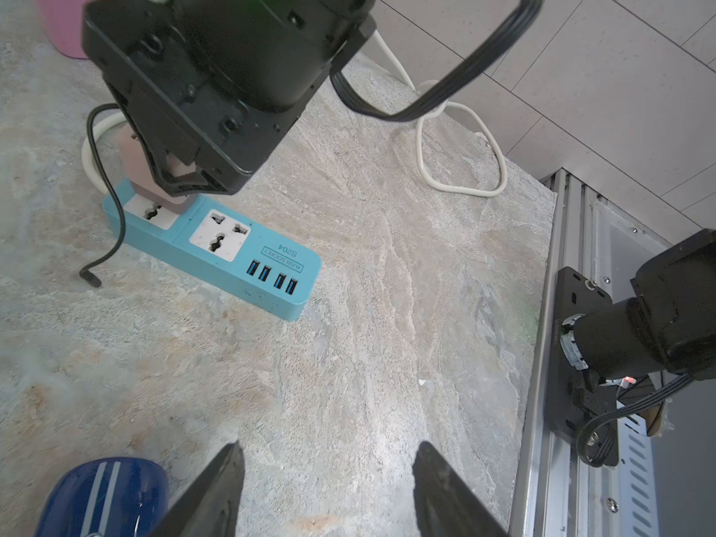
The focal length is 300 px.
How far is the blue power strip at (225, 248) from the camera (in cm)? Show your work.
Actual size ~ 15.1 cm
Edges: (118, 197), (311, 289)
Apparent size = sqrt((311 - 118)**2 + (289 - 197)**2) = 214 px
Depth = focal length * actual size / apparent size = 300 * 15.1 / 214 = 21.2 cm
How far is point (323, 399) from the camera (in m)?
0.220
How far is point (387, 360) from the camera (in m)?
0.252
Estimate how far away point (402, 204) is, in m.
0.342
